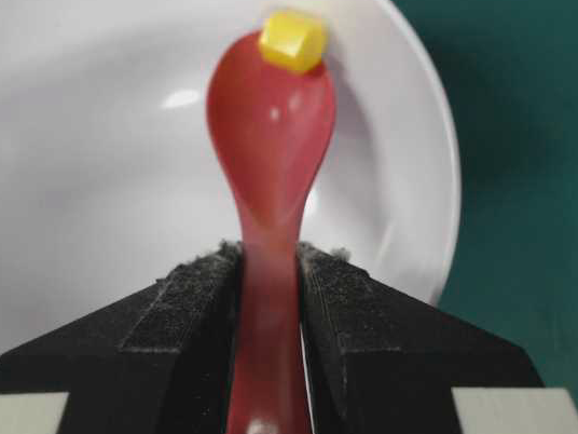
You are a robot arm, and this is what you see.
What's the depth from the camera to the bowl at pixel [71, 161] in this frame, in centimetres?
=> The bowl at pixel [71, 161] sits about 23.6cm away.
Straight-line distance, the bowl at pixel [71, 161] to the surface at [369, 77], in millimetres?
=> Estimated: 103mm.
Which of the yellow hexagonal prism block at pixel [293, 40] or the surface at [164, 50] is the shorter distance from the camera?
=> Going with the yellow hexagonal prism block at pixel [293, 40].
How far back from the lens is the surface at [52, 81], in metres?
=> Close to 0.224m.
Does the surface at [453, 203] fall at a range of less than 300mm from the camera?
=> yes
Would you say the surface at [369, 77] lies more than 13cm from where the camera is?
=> yes
